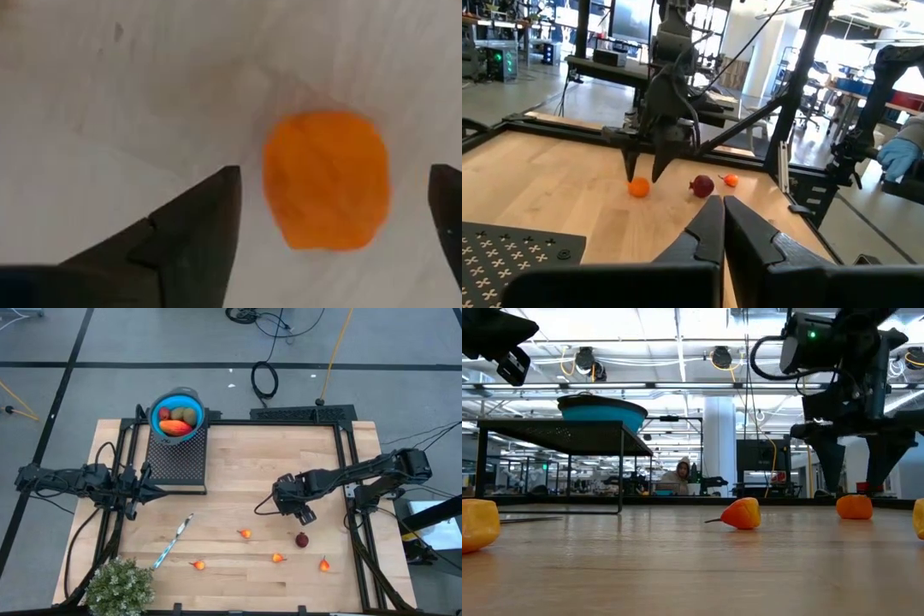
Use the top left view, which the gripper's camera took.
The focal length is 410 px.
Width-wise, the small orange fruit at 326,179 comes in at 0.04m.
